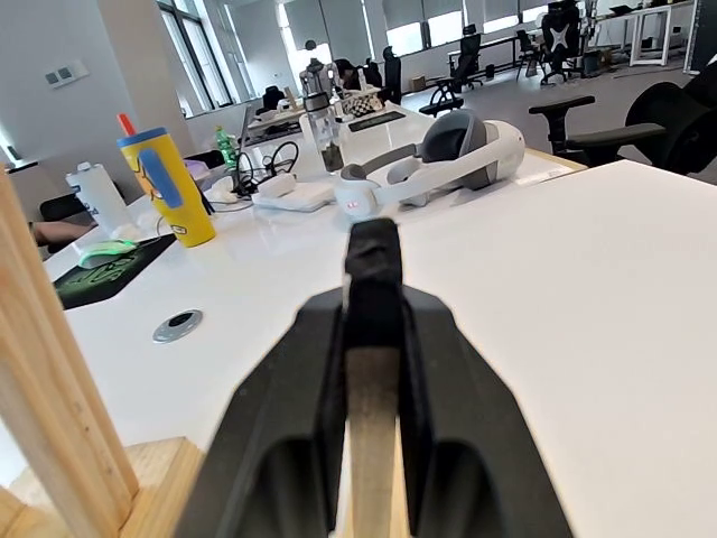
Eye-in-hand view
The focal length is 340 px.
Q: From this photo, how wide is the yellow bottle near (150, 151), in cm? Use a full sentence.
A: The yellow bottle near (150, 151) is approximately 7.7 centimeters in width.
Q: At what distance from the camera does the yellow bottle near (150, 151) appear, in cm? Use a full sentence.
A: The yellow bottle near (150, 151) has a depth from the camera of 57.4 centimeters.
